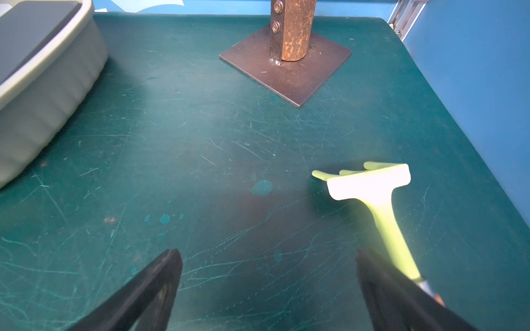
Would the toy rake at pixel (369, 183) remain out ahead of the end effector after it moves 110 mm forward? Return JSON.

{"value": false}

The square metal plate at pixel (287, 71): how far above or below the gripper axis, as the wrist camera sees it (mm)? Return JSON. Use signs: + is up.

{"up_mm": 74}

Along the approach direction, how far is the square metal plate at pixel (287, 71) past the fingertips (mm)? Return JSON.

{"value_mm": 229}

